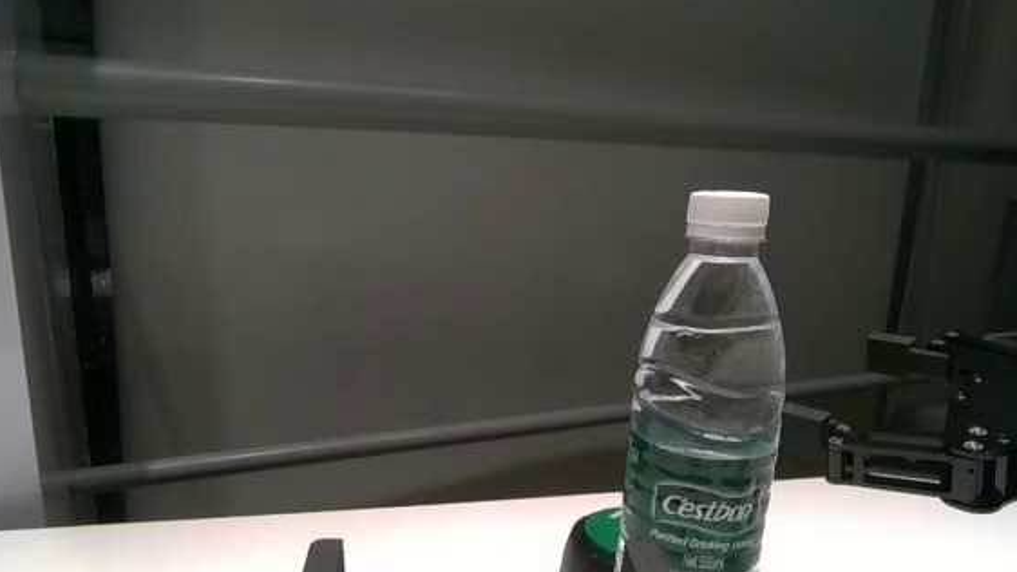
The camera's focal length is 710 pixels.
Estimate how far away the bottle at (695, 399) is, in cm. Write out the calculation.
Physical size ≈ 5.9 cm
Edges: (635, 391), (780, 411)
Apparent size = √((780 − 635)² + (411 − 391)²) = 146 px
Distance from the camera = focal length × physical size ÷ apparent size = 710 × 5.9 ÷ 146 = 28.7 cm
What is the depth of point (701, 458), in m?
0.293
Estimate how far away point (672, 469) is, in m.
0.300
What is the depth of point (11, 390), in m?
0.467
